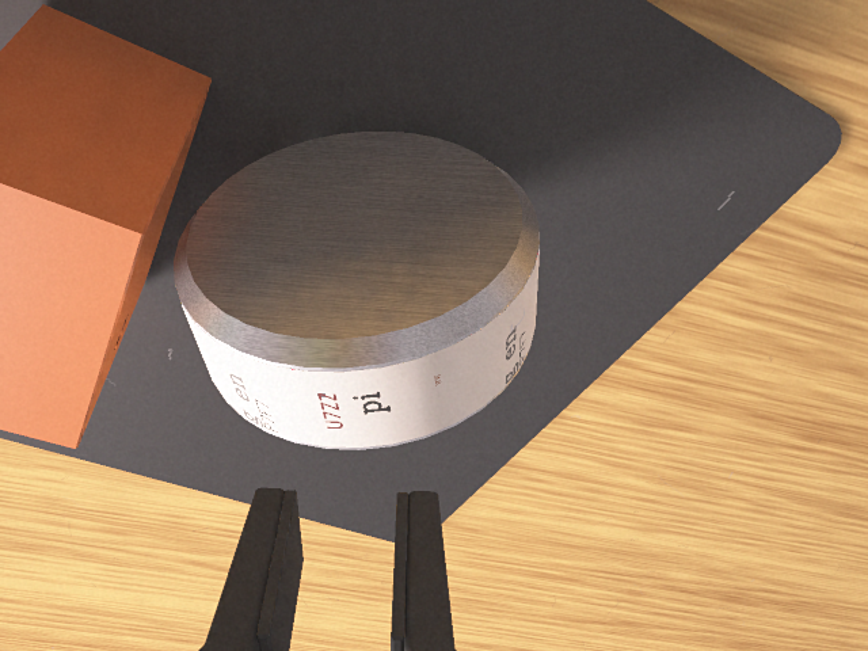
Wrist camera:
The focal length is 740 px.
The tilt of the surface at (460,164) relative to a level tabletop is 90°.
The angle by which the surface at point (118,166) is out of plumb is 0°.
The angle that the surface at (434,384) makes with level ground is 25°.
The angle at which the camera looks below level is 45°.
